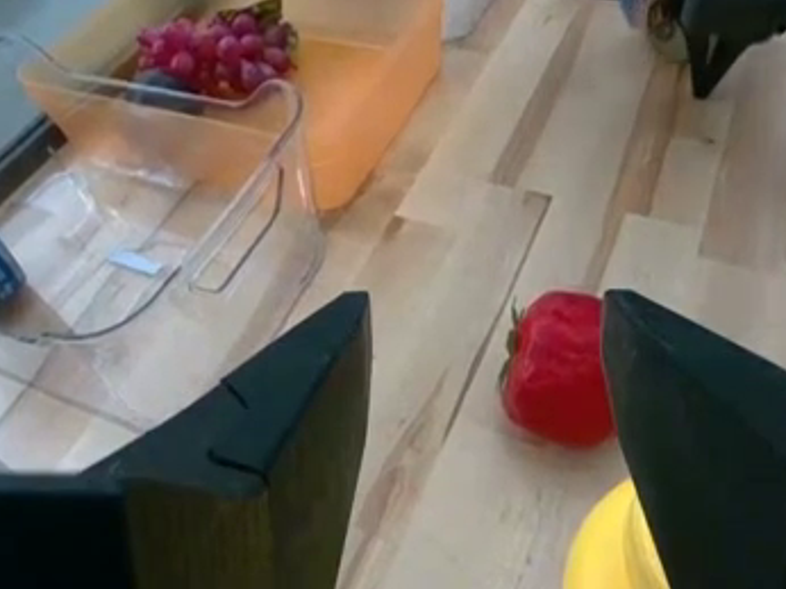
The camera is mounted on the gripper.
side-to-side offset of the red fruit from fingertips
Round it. Right: 4 centimeters.
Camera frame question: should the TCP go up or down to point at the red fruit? Down.
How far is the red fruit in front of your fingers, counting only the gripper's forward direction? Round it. 17 centimeters.
